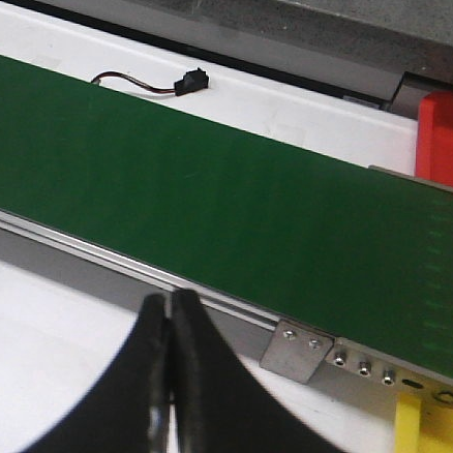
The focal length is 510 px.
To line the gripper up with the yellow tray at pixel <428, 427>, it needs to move 17 centimetres to the right.
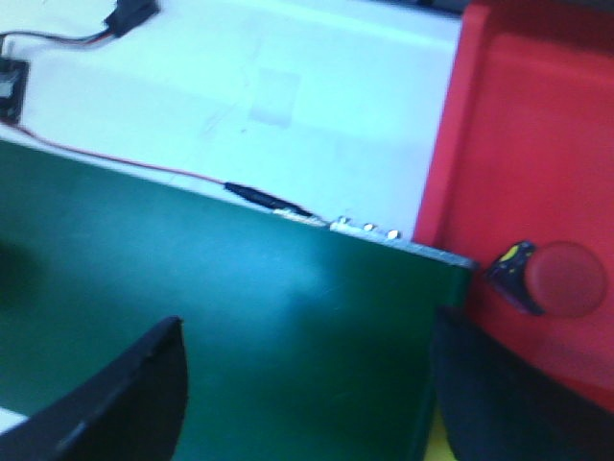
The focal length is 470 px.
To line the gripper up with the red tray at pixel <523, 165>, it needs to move 14 centimetres to the right.
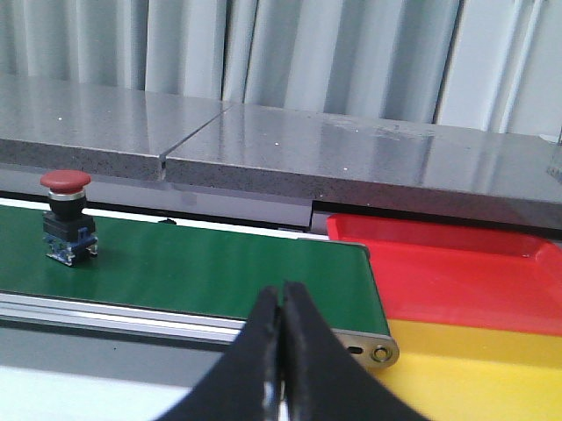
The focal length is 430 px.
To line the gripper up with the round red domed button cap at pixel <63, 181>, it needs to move 18 centimetres to the left.
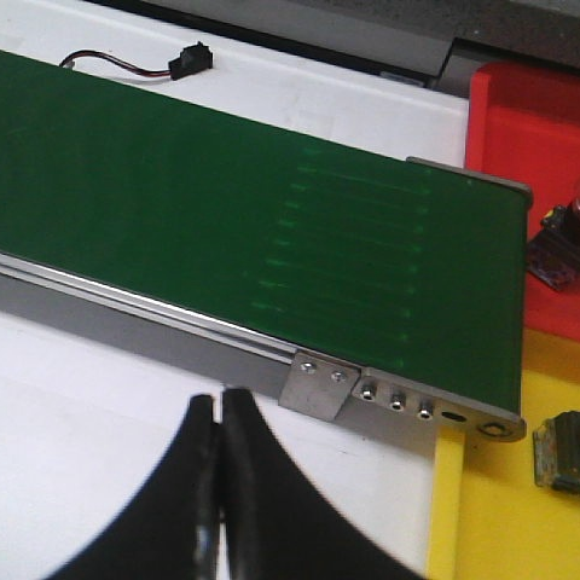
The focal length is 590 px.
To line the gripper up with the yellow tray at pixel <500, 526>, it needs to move 15 centimetres to the right.
